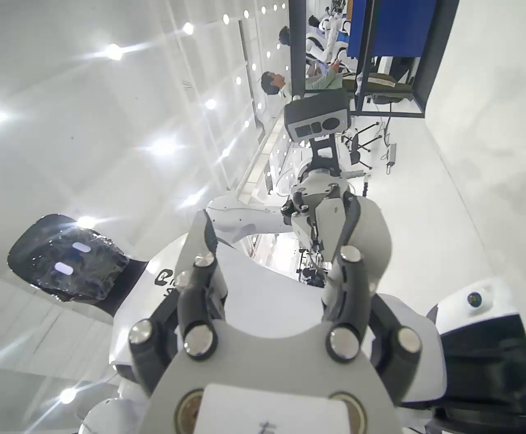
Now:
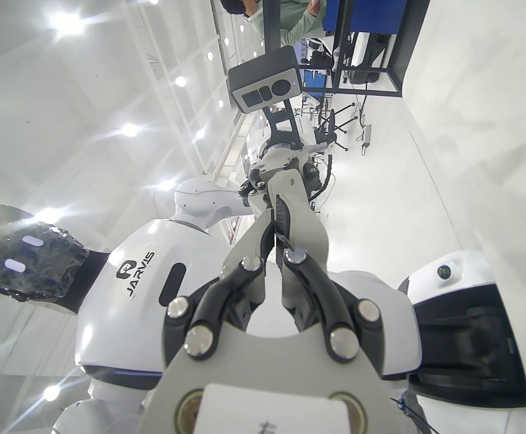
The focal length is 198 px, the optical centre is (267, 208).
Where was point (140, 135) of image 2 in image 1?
[172, 152]
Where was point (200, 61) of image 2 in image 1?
[229, 85]
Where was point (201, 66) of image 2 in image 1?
[230, 90]
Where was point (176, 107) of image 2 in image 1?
[205, 126]
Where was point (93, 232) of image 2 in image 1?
[122, 240]
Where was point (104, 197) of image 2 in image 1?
[135, 208]
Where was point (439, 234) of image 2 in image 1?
[472, 260]
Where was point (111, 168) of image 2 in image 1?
[143, 182]
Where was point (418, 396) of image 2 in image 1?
[444, 431]
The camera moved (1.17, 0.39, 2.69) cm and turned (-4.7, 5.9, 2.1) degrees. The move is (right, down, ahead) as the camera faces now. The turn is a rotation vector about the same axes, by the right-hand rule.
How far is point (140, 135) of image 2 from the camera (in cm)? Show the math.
Same point in image 1: (172, 152)
Lens distortion: too large to triangulate
Estimated depth ≈ 363.2 cm
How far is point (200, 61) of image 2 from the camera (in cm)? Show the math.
Same point in image 1: (229, 85)
Lens distortion: too large to triangulate
Estimated depth ≈ 461.9 cm
